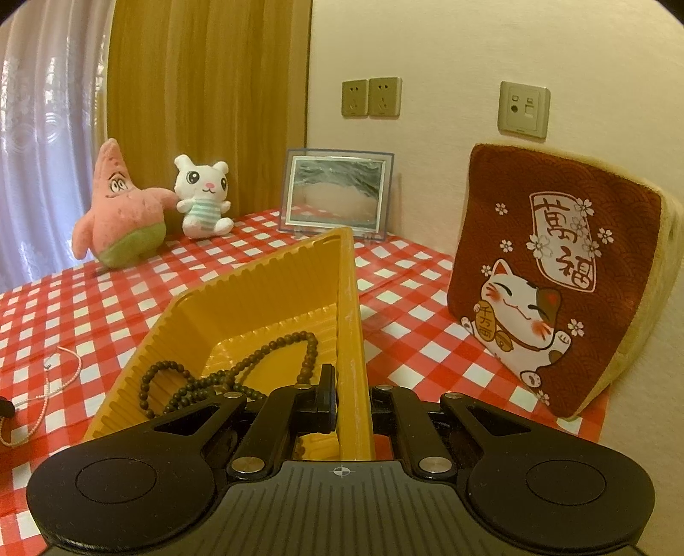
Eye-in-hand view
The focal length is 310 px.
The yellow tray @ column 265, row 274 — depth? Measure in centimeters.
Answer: 27.4 cm or so.
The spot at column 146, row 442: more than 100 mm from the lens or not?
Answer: no
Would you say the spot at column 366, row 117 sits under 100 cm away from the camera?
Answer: yes
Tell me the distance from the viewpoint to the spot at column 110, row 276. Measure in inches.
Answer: Roughly 18.7 in.
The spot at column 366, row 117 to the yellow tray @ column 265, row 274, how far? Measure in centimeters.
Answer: 52.3 cm or so.
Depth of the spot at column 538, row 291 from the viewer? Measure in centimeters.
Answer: The camera is 26.6 cm from the spot at column 538, row 291.
